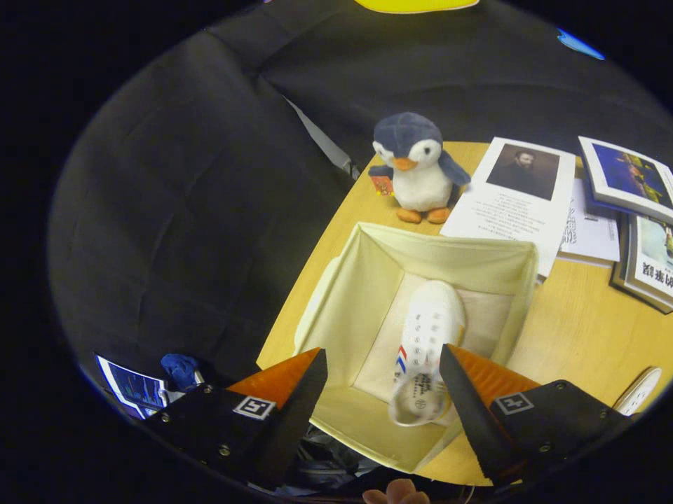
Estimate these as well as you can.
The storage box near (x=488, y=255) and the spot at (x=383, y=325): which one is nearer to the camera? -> Closer: the storage box near (x=488, y=255)
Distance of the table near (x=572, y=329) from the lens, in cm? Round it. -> I'd say 17 cm.
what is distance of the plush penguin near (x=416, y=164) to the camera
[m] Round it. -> Looks like 0.30 m.
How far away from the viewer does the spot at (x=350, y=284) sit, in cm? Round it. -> Depth: 29 cm.
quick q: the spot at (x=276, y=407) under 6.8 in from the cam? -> yes
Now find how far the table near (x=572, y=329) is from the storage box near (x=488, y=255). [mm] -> roughly 216 mm
